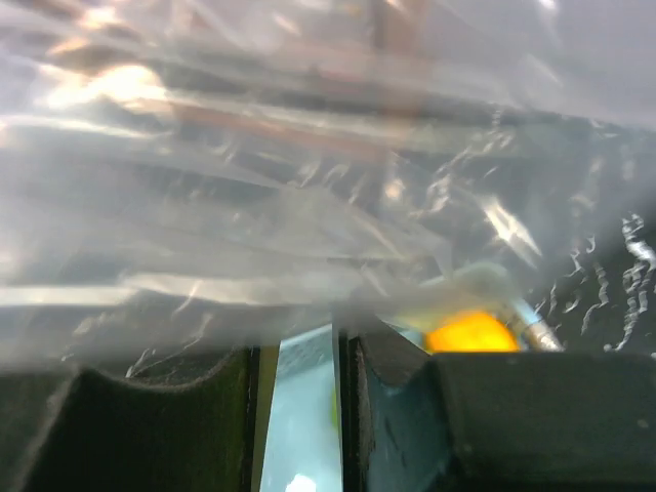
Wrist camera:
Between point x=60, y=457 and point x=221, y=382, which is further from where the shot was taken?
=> point x=221, y=382
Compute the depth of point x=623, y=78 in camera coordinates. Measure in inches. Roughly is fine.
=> 19
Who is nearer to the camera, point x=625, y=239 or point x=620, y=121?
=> point x=625, y=239
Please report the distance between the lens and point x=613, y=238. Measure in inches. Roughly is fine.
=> 17
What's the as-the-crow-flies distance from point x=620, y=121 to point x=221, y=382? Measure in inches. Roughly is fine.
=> 24
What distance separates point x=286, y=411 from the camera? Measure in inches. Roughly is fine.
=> 15
